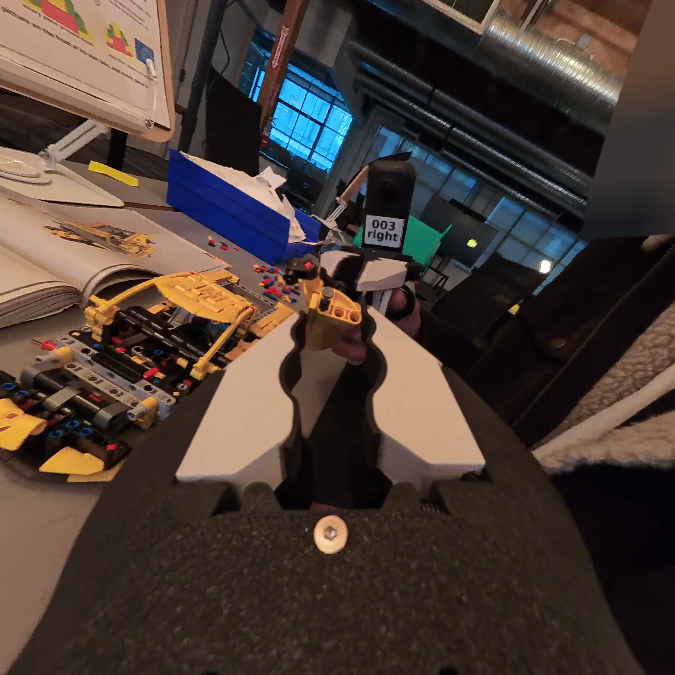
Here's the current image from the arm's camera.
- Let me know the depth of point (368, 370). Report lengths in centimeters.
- 11.2 centimeters.
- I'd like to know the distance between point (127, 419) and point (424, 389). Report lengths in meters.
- 0.182 meters.
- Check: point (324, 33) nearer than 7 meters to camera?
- Yes.
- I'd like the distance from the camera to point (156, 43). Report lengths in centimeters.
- 41.7 centimeters.
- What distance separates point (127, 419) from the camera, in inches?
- 6.8 inches.
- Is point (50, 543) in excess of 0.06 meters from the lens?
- Yes.
